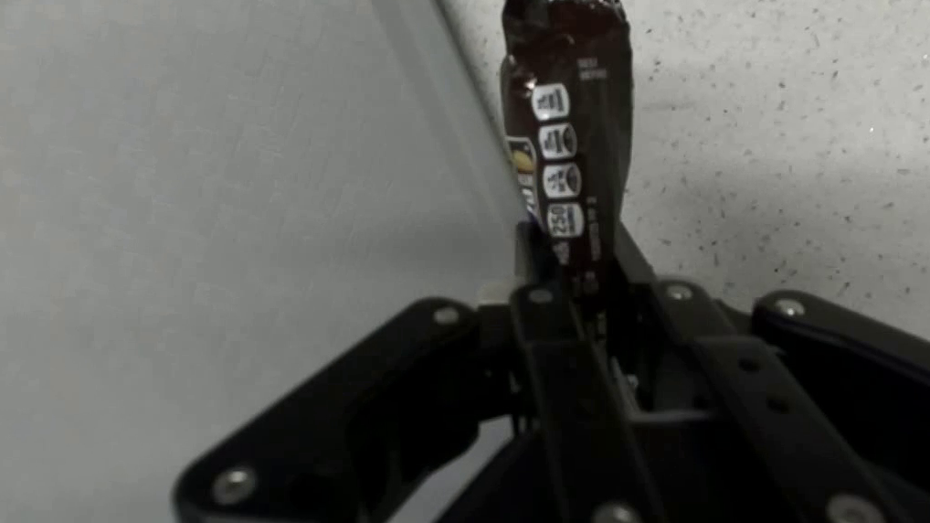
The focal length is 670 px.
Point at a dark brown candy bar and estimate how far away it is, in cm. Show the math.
Location: (568, 48)
Opposite edges: (507, 141), (630, 141)
Size in the image = 630 - 507 = 123 px
Real size: about 2.6 cm
Distance = focal length * real size / size in the image = 670 * 2.6 / 123 = 14.2 cm
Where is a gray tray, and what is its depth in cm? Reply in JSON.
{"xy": [178, 180], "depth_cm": 25.0}
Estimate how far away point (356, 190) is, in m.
0.25
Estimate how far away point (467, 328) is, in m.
0.12
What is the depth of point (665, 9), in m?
0.23
